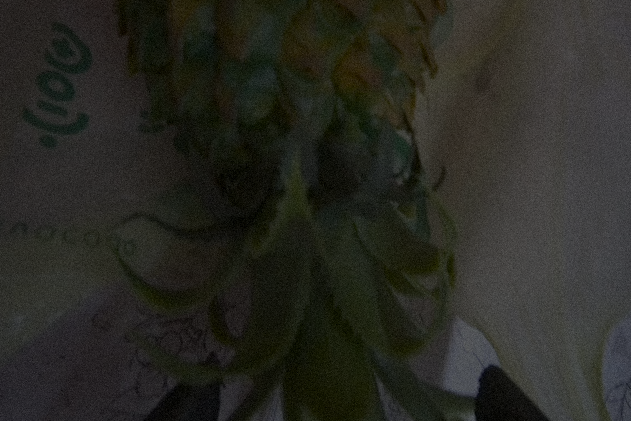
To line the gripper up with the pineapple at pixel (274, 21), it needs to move 0.017 m left.
